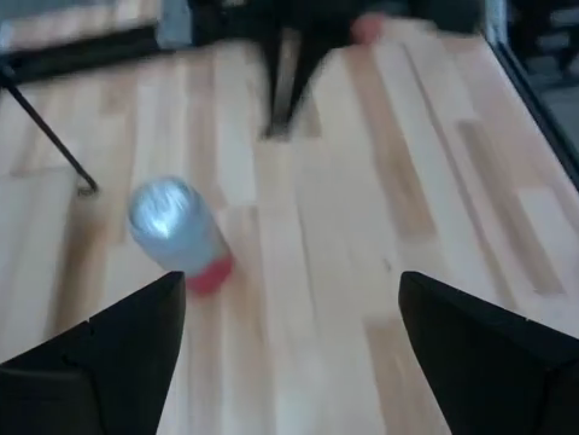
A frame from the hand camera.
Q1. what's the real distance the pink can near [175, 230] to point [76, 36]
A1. around 54.0 centimetres

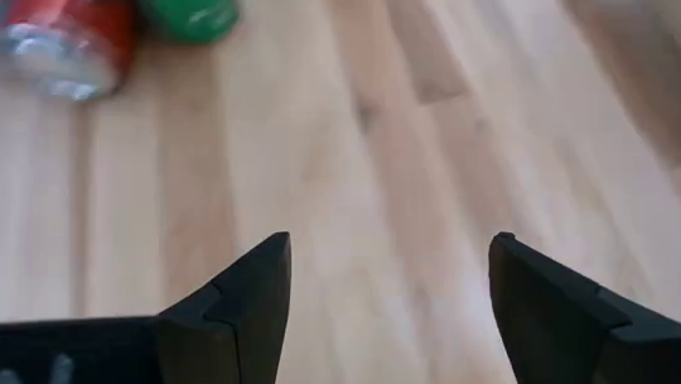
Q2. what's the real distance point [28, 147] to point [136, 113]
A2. around 7.7 centimetres

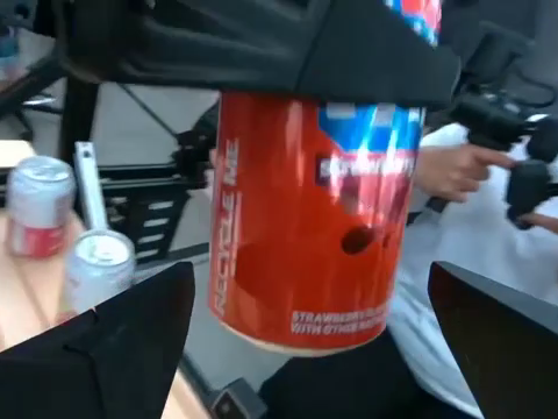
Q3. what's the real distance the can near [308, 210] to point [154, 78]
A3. around 5.0 centimetres

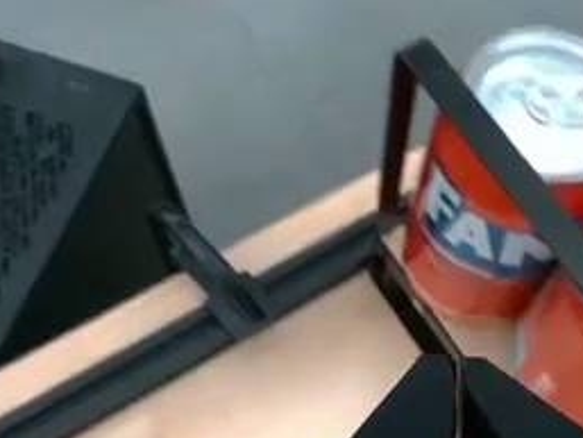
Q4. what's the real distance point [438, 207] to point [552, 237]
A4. around 5.5 centimetres

